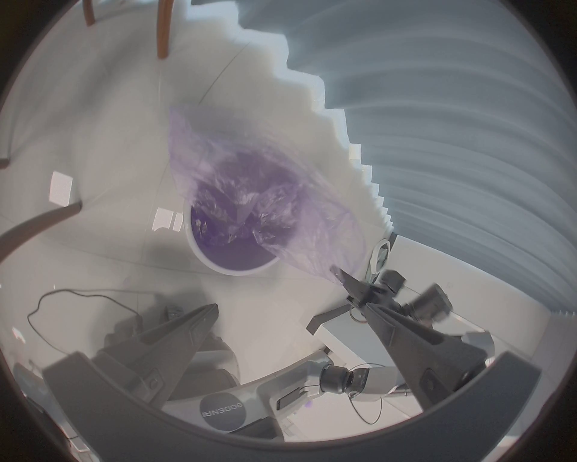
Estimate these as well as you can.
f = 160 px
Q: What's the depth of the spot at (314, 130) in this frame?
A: 55.5cm
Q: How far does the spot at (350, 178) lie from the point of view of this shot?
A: 82.7cm
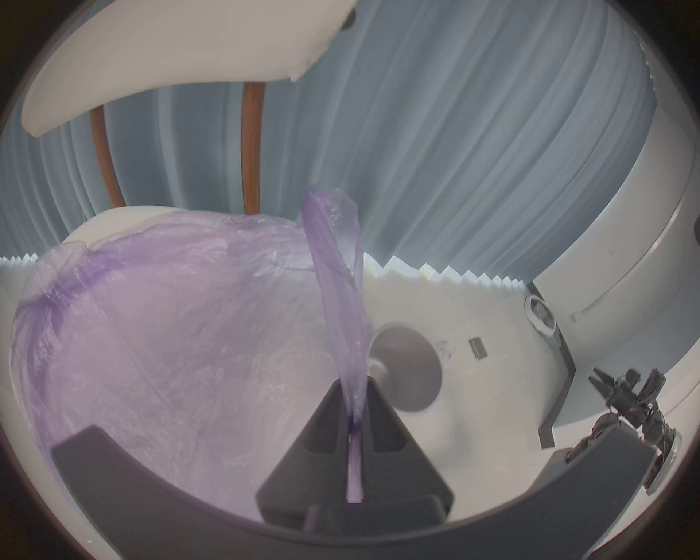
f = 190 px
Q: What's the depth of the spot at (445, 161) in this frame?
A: 52.0cm
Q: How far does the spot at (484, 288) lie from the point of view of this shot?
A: 122.2cm
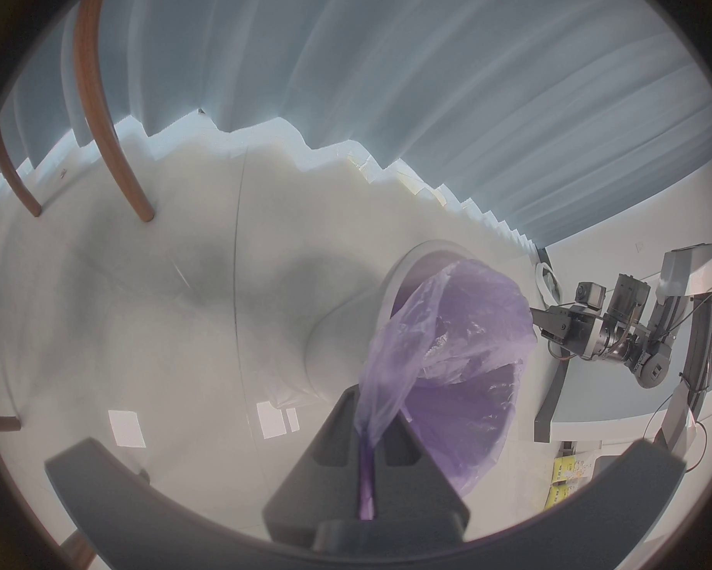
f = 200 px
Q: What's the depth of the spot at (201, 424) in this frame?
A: 20.8cm
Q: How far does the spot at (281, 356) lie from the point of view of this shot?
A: 30.1cm
